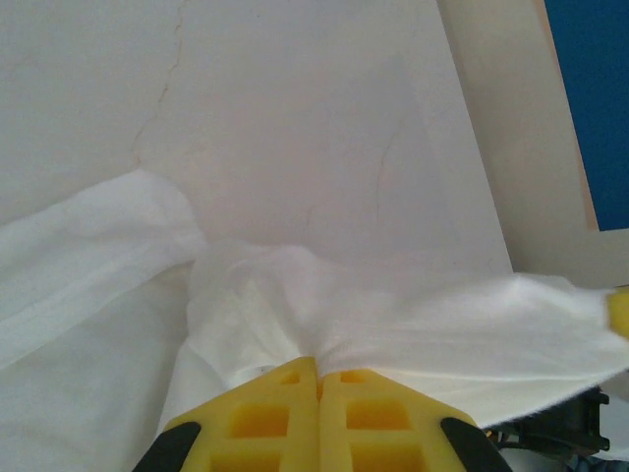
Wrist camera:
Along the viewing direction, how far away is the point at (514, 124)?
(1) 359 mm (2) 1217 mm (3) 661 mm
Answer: (3)
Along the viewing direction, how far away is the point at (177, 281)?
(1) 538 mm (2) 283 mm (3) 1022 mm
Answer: (2)
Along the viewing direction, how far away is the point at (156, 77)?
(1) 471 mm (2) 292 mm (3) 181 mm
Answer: (2)
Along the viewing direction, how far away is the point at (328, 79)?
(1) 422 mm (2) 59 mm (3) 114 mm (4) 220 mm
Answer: (1)
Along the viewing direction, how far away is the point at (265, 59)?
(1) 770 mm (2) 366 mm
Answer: (2)
